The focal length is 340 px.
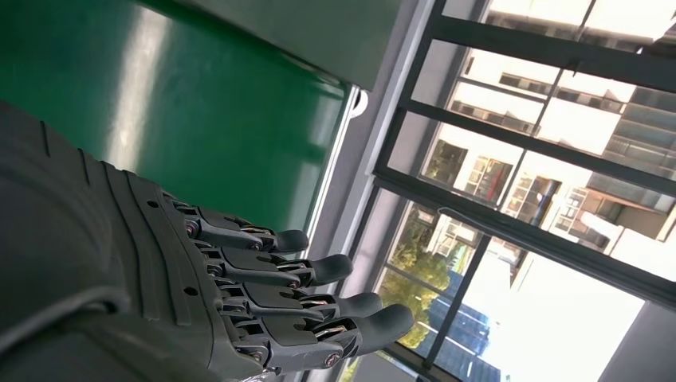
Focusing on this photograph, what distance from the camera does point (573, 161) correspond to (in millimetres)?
2278

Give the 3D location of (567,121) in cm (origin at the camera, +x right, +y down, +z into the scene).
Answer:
(154.2, -50.1, 228.9)

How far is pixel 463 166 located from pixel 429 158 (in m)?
0.27

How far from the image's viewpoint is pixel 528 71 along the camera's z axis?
92.79 inches

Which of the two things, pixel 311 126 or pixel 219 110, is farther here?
pixel 311 126

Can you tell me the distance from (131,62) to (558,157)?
259.6cm

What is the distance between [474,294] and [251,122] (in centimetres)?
263.9

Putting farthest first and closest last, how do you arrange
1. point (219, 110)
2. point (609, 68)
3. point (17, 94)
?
point (609, 68) > point (219, 110) > point (17, 94)

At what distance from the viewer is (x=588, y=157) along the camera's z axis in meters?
2.24

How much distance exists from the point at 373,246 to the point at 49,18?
9.454 ft

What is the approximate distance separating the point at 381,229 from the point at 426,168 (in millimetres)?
675

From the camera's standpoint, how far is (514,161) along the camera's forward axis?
8.023ft

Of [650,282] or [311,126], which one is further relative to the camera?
[650,282]

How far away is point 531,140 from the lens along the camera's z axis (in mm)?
2375

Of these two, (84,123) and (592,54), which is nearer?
(84,123)

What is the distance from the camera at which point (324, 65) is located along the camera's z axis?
1.807 ft

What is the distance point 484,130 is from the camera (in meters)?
2.49

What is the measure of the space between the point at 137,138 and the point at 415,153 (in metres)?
2.48

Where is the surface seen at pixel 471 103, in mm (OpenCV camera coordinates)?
(988, -686, 2533)

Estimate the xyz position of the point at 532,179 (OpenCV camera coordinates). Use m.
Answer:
(1.375, -0.114, 2.409)

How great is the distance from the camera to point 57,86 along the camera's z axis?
33.3cm

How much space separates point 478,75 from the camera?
249.6 cm

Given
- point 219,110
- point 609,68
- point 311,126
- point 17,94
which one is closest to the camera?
point 17,94
